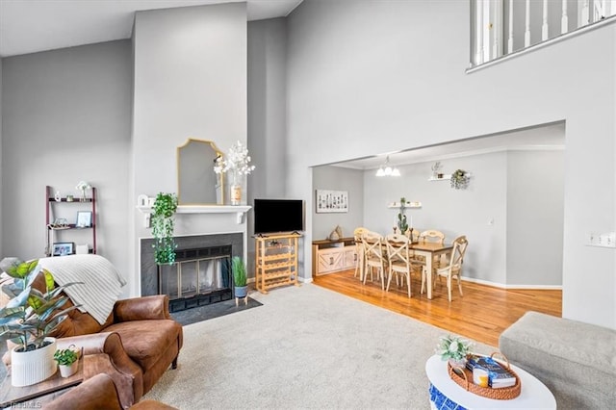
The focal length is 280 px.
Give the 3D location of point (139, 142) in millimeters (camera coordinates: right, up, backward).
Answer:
(-2237, 822, -3756)

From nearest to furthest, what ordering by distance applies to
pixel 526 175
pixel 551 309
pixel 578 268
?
1. pixel 578 268
2. pixel 551 309
3. pixel 526 175

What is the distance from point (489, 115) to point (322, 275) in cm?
411

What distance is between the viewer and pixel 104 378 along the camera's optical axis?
137cm

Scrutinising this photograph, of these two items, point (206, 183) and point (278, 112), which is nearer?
point (206, 183)

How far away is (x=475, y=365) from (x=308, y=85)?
4820 mm

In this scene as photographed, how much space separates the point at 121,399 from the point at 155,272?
2242 millimetres

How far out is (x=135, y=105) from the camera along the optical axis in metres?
3.75

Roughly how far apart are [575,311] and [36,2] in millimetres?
6036

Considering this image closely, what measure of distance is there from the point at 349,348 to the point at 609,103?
299 cm

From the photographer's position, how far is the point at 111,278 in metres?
2.48

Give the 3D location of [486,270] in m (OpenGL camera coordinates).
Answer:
(3.26, -1.20, -5.17)

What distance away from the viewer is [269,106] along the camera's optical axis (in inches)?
215

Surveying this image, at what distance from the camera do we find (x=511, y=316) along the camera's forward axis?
367 cm

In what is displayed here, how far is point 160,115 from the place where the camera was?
3912 mm

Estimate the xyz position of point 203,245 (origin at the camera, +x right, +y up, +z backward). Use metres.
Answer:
(-1.54, -0.61, -4.20)

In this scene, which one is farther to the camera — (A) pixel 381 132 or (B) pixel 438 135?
(A) pixel 381 132

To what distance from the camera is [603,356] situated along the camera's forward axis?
1783mm

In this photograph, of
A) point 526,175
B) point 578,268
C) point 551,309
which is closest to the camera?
point 578,268

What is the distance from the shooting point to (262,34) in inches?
214

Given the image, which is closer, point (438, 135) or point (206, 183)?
point (438, 135)

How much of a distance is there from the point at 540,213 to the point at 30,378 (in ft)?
21.1

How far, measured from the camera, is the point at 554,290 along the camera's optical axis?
4.79 metres
